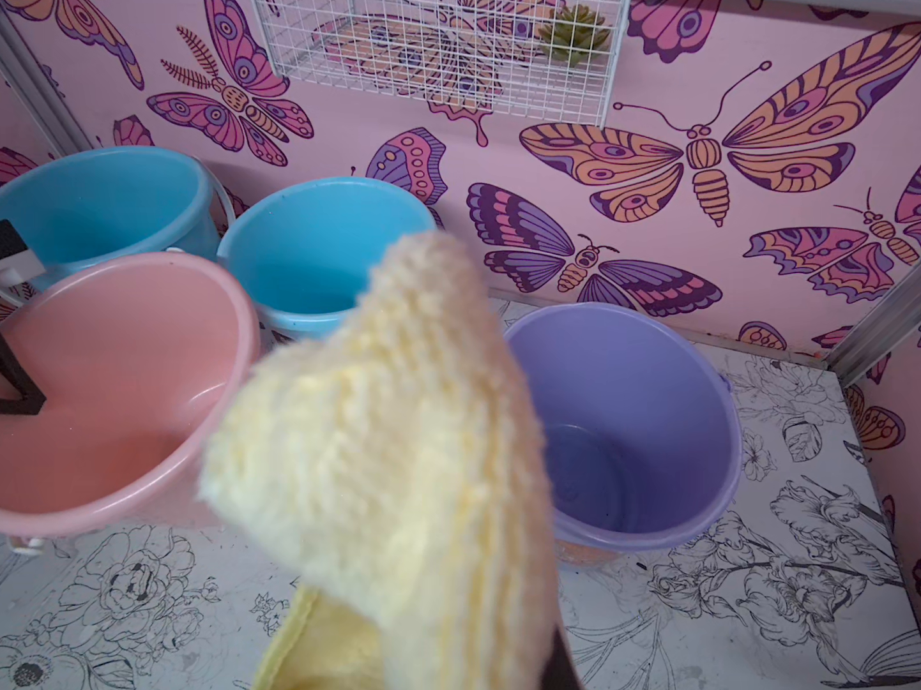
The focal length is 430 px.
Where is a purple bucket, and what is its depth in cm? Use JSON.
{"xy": [634, 414], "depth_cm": 45.6}
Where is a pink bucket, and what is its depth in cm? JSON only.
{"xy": [110, 387], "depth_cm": 39.2}
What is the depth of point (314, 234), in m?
0.52
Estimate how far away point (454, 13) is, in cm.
44.9
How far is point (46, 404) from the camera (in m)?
0.35
